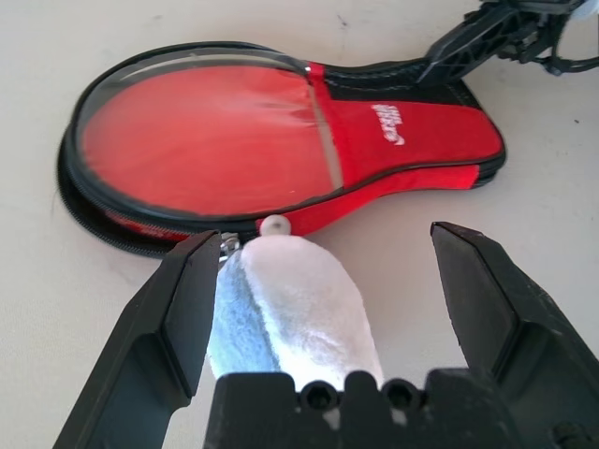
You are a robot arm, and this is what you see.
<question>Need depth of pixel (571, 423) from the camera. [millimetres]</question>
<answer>66 mm from the camera.</answer>
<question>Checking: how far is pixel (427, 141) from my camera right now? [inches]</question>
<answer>Close to 9.6 in.</answer>
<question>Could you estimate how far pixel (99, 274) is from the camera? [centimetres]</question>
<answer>Estimated at 19.4 cm.</answer>
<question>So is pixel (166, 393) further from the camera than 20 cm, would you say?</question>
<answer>no</answer>
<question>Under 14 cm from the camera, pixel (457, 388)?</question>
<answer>yes</answer>
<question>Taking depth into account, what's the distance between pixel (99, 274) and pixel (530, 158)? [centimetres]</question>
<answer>roughly 29.7 cm</answer>
